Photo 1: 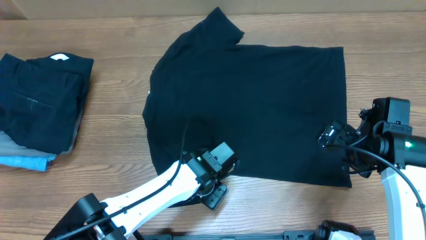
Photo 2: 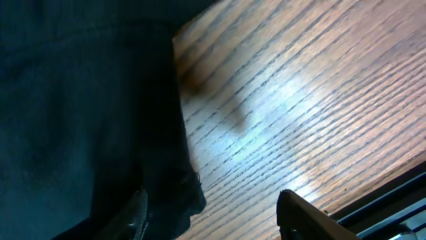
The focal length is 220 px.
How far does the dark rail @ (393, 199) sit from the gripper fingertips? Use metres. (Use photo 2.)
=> 0.141
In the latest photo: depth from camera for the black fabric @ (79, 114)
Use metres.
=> 0.103
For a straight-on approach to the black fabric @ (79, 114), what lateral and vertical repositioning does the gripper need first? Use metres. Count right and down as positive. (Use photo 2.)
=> (-0.064, -0.029)
